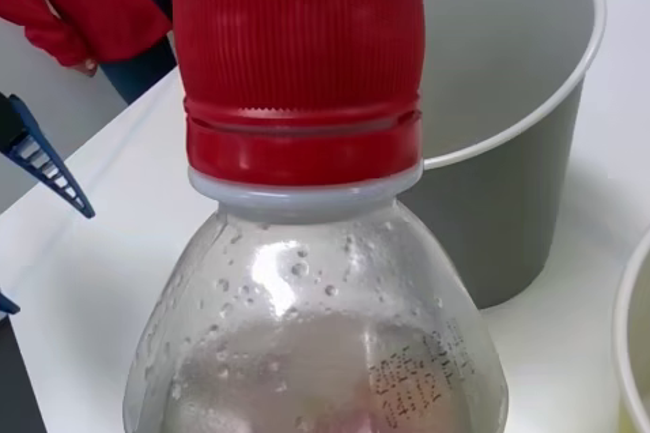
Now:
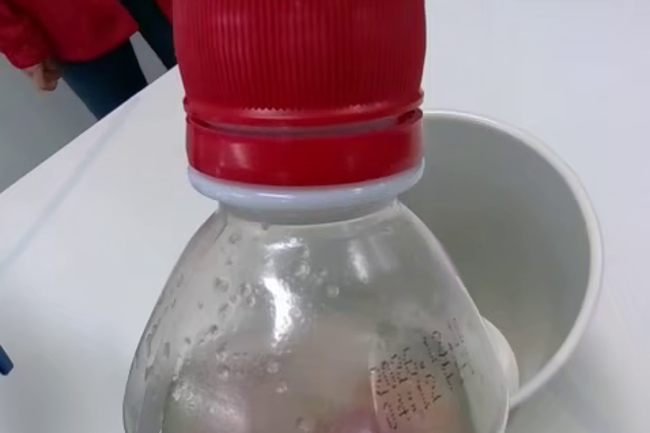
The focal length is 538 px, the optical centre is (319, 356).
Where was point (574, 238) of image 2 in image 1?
[576, 14]
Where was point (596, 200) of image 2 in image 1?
[605, 73]
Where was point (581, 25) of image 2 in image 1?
out of view
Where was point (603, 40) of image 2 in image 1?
out of view
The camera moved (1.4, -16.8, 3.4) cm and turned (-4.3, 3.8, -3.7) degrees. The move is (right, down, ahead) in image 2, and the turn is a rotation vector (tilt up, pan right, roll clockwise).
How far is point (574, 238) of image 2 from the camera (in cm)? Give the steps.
In image 1: (576, 14)
Lens distortion: too large to triangulate
Estimated depth ≈ 29.6 cm
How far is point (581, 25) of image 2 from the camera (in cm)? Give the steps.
In image 1: out of view, so can't triangulate
Estimated depth ≈ 59.1 cm
